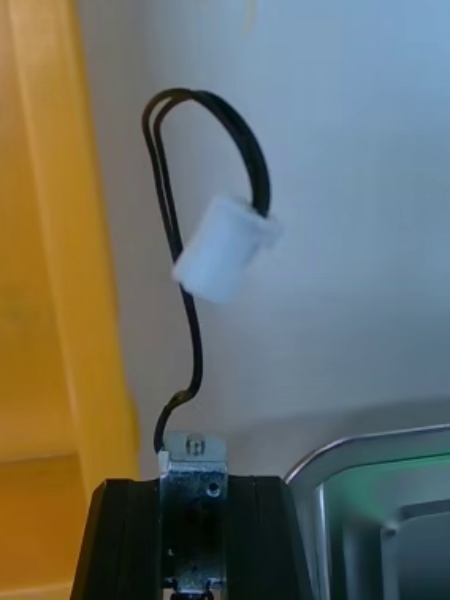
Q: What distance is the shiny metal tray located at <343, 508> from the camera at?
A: 0.277 metres.
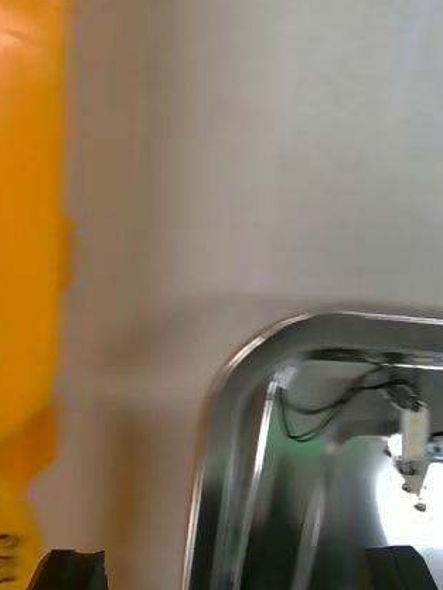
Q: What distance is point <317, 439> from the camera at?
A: 0.208 metres.
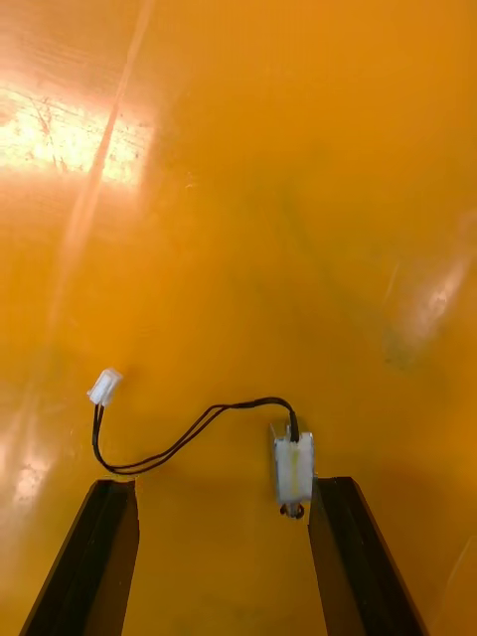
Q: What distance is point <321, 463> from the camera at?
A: 0.122 metres.
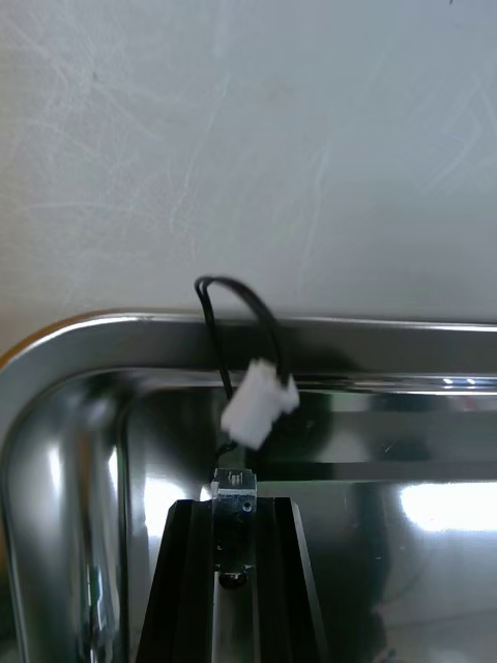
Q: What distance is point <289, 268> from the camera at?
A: 0.108 metres.
